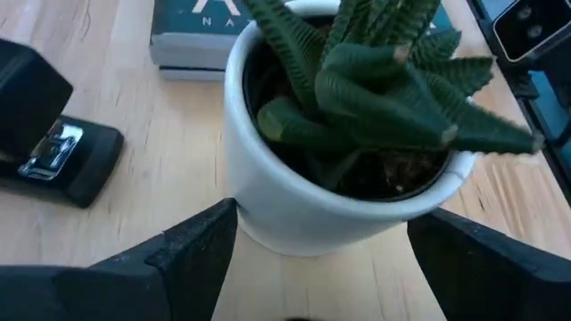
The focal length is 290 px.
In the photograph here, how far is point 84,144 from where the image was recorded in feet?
0.411

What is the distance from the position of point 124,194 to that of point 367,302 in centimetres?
11.7

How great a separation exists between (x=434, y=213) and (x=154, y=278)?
7.7 centimetres

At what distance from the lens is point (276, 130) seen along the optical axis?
0.209 feet

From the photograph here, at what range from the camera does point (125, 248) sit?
116mm

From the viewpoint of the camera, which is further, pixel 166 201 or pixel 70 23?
pixel 70 23

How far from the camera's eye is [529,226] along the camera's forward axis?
0.165m

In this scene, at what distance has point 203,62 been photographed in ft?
0.490

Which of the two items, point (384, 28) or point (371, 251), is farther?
point (371, 251)

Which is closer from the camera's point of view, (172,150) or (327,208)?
(327,208)

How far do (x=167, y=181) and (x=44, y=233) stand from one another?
49 millimetres

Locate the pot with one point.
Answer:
(330, 191)

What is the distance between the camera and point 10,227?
11.1cm

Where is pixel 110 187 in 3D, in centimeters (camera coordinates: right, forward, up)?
(-7.8, 12.6, -1.1)

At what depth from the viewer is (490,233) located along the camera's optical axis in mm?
72

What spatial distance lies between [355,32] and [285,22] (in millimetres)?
18

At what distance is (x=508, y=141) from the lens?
0.058 meters

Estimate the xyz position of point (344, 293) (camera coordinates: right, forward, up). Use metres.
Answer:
(0.025, 0.126, -0.057)
